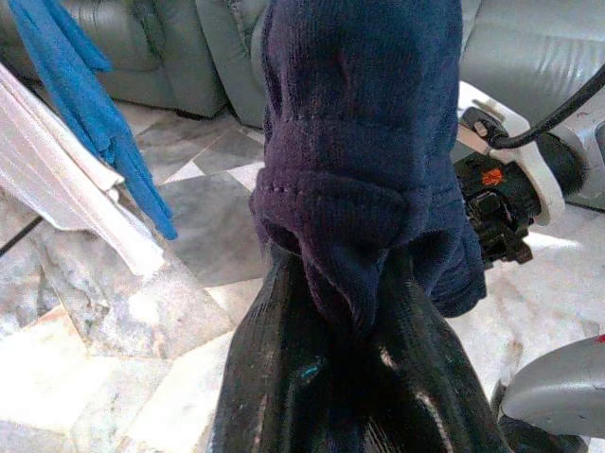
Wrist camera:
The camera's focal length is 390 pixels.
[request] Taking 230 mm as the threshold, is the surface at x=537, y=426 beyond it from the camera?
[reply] Yes.
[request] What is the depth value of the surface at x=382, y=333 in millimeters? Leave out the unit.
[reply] 61
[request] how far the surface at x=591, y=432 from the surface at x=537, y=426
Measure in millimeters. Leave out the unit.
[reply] 62
